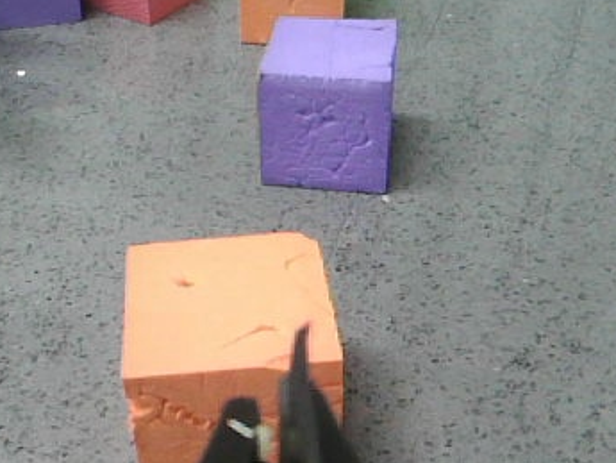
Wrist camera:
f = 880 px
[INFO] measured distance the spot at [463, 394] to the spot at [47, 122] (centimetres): 26.9
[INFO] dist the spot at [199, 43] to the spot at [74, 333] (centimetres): 24.9
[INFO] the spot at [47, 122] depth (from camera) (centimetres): 46.3
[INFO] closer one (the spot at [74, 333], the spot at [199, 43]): spot at [74, 333]
